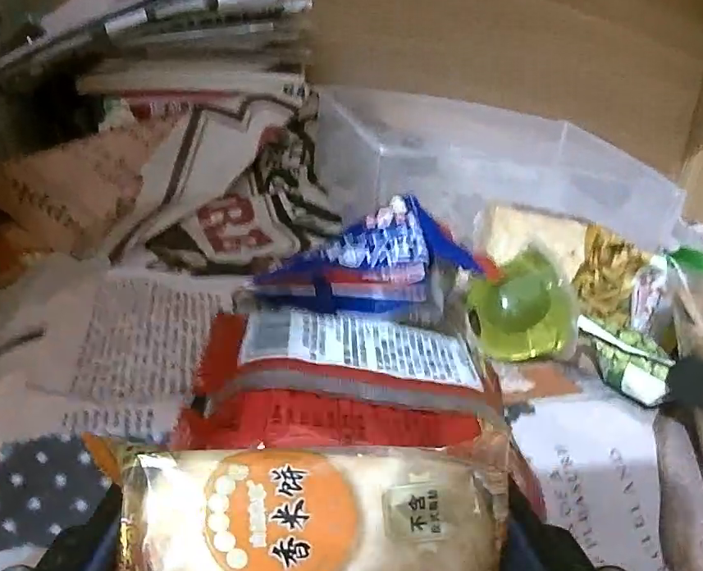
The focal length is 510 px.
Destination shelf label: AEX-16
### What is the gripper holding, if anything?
It is holding a clear packet with an orange circle and Chinese writing.

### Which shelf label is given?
Shelf AEX-16

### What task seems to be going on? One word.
Picking

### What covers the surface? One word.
Newspaper

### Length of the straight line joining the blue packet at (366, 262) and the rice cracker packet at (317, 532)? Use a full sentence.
The distance from the blue packet at (366, 262) to the rice cracker packet at (317, 532) is 13.8 cm.

